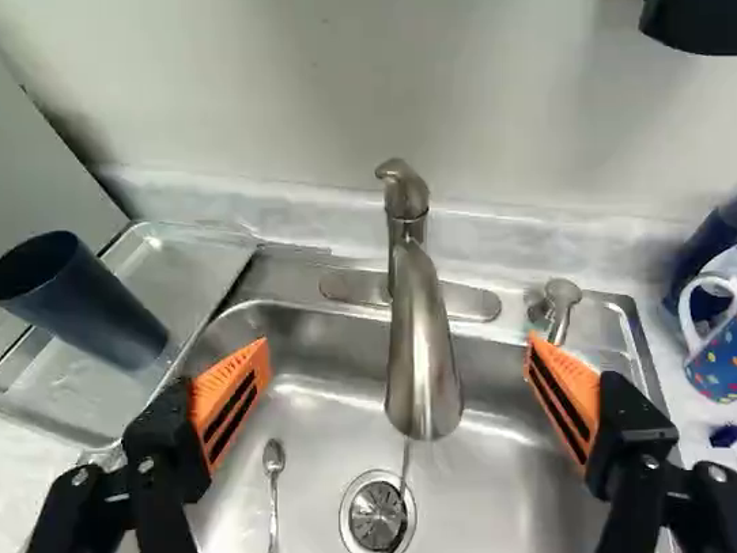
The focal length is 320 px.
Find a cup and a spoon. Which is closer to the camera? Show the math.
Cup: pixel (83, 307), depth ≈ 31.4 cm
Spoon: pixel (273, 496), depth ≈ 48.3 cm
Comparison: 31.4 < 48.3
Closer: cup
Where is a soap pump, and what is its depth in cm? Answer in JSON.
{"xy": [558, 307], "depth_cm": 38.0}
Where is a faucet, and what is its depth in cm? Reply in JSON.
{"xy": [423, 340], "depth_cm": 19.9}
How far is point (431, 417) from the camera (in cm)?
19.1
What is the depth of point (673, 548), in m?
0.274
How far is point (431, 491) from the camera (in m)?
0.483
